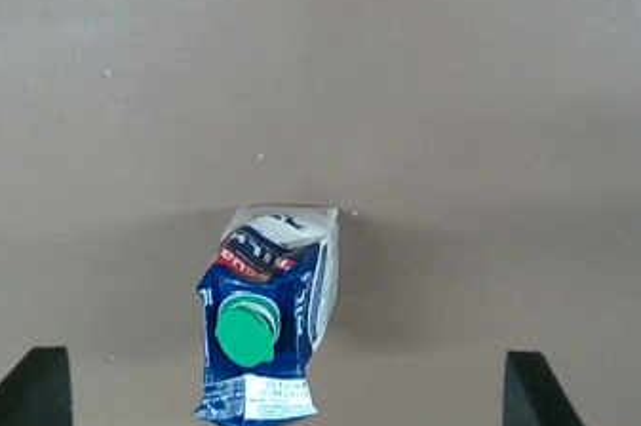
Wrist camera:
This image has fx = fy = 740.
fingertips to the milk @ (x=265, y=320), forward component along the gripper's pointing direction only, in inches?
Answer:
Roughly 7.9 inches.
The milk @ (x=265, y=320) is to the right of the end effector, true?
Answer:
Nope.
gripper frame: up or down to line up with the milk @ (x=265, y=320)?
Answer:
Down.
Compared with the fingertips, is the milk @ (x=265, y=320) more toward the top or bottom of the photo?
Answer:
Top.
